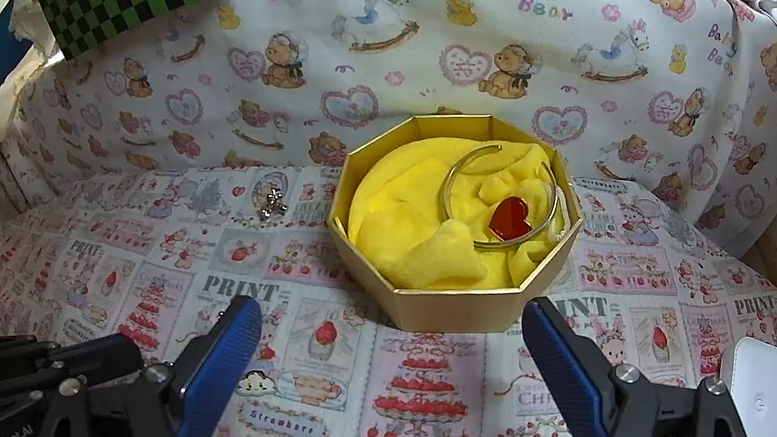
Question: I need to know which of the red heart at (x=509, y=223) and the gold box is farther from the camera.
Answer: red heart

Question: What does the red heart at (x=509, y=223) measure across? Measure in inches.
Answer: 0.7

